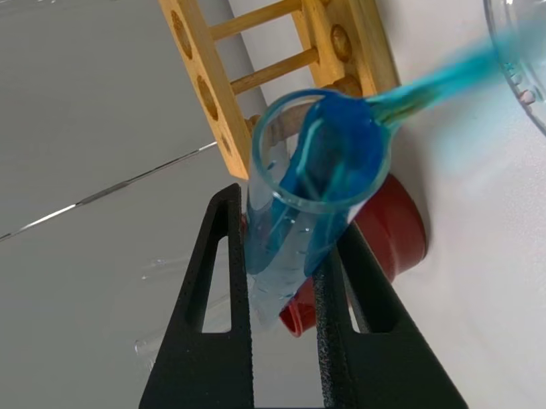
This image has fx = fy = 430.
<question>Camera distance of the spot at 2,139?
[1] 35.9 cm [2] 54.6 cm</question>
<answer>[1]</answer>
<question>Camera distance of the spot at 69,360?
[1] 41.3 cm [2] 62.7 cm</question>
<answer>[1]</answer>
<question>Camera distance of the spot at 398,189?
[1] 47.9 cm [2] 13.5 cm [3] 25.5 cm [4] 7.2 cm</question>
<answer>[3]</answer>
